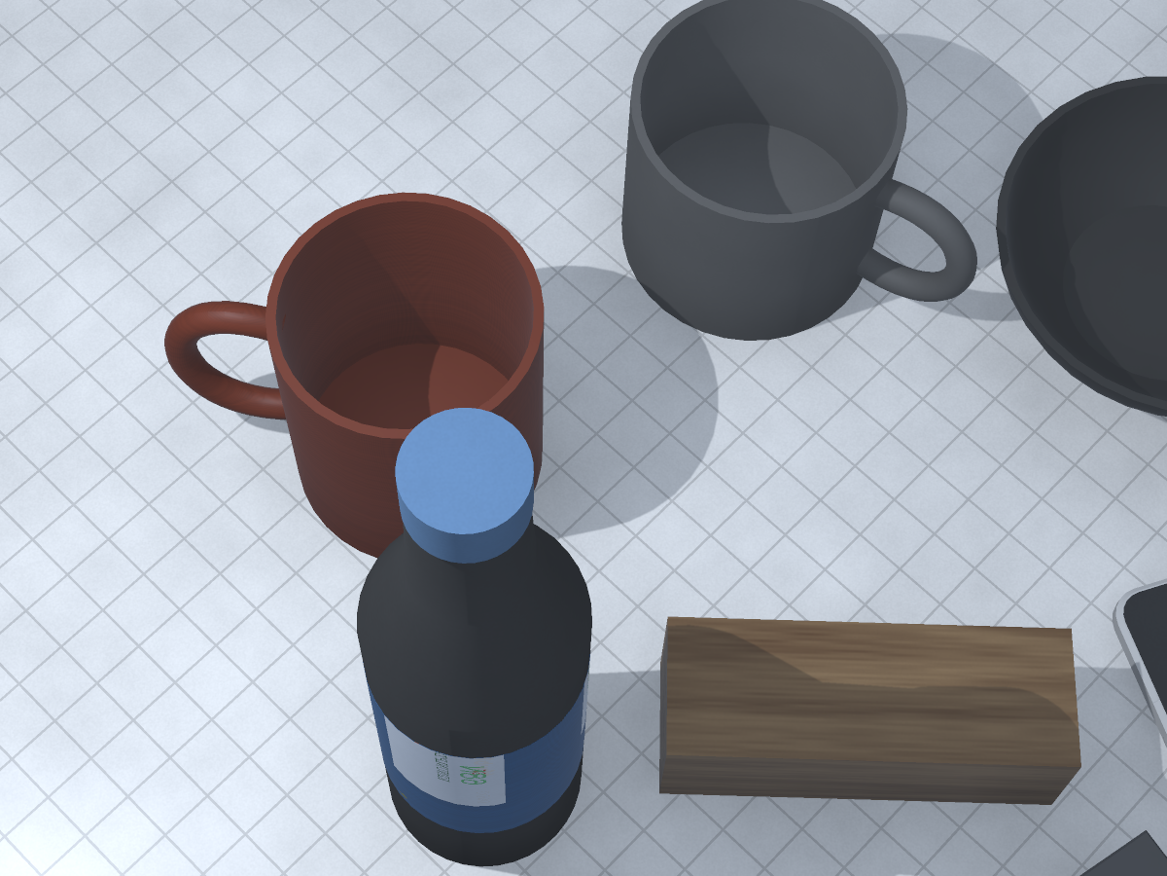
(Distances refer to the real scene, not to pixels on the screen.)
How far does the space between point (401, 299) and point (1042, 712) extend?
0.786 ft

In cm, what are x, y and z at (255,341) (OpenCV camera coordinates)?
(-11.1, -3.3, 75.5)

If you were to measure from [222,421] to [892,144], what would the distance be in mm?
237

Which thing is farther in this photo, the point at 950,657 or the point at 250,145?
the point at 250,145

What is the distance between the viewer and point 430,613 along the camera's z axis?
52.8cm

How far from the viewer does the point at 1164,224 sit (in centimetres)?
77.6

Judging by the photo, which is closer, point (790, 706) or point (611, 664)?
point (790, 706)

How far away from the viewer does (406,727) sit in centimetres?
57.1

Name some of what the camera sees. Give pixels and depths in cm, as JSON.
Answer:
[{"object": "bottle", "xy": [476, 647], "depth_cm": 53.2}, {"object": "block", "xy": [867, 711], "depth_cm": 66.1}]

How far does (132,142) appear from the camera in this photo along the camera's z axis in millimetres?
786

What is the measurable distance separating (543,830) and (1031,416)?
0.723ft

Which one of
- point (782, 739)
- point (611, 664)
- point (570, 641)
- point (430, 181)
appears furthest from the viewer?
point (430, 181)

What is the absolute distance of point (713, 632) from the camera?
671 millimetres

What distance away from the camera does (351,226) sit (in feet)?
2.20

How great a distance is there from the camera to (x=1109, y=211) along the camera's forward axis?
0.78m

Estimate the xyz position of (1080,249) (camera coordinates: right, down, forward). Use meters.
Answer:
(0.172, -0.065, 0.771)

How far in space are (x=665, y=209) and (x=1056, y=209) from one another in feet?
0.49

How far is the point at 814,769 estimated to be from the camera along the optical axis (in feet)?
2.18
